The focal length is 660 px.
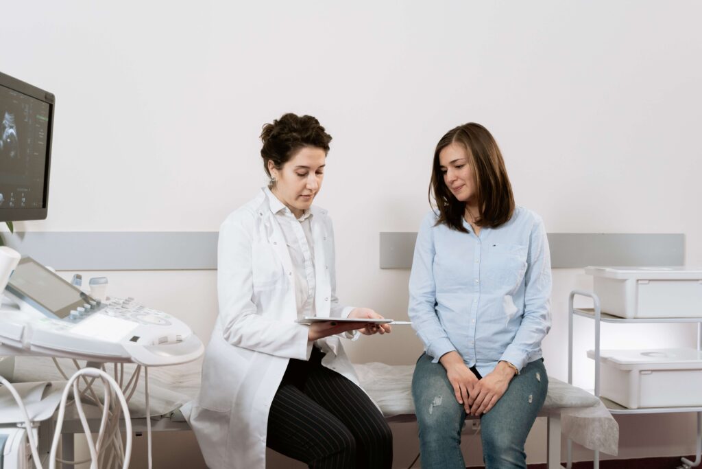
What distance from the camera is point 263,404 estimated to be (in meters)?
1.64

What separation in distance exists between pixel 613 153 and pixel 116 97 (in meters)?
1.90

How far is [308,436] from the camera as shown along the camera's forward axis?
1.58 metres

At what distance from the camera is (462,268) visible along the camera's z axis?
1.93 metres

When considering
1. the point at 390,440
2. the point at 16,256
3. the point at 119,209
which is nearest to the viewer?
the point at 16,256

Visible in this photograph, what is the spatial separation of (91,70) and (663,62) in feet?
7.21

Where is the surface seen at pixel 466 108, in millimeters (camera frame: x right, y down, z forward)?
(442, -480, 2512)

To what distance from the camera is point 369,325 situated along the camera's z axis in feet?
5.46

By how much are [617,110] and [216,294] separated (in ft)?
5.65

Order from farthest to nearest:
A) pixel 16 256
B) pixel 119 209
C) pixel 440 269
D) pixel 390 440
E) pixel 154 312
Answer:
1. pixel 119 209
2. pixel 440 269
3. pixel 390 440
4. pixel 154 312
5. pixel 16 256

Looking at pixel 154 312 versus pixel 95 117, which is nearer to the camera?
pixel 154 312

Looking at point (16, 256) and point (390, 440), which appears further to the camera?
point (390, 440)

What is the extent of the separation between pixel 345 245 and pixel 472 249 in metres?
0.63

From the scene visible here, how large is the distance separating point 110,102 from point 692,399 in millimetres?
2302

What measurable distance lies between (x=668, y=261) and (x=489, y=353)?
1.22m

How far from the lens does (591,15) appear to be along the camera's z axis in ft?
8.50

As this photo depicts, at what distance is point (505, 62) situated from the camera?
2.53 meters

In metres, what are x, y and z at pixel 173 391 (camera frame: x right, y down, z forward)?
(-0.54, 0.47, 1.99)

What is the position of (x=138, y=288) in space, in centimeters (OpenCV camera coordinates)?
(-76, 19, 234)

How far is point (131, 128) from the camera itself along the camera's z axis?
2.32 metres

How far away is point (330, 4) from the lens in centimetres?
241

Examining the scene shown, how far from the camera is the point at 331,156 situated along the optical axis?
95.9 inches

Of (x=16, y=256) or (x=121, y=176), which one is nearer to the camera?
(x=16, y=256)
